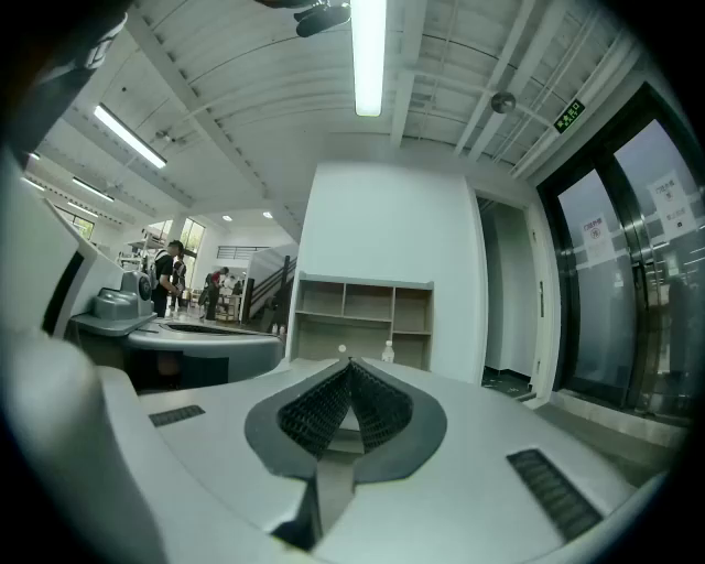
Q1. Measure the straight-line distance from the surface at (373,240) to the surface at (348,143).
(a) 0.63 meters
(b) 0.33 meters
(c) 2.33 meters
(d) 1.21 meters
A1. d

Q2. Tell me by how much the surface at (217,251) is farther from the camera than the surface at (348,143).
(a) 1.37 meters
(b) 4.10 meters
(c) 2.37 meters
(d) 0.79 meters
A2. c

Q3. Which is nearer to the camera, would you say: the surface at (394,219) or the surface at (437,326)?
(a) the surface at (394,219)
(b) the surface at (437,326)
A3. b

